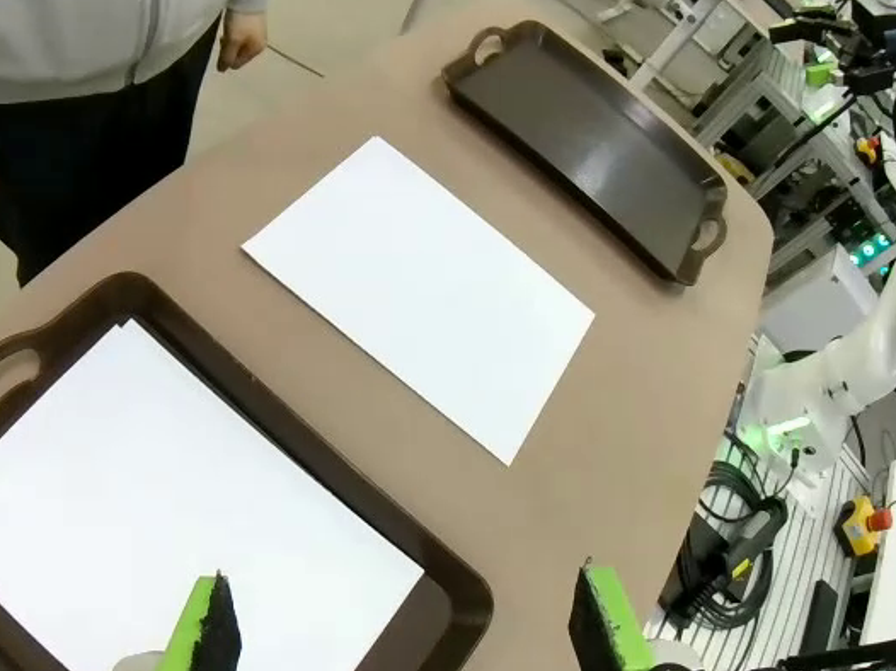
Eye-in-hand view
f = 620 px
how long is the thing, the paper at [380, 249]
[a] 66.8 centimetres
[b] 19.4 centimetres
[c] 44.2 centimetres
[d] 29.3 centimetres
d
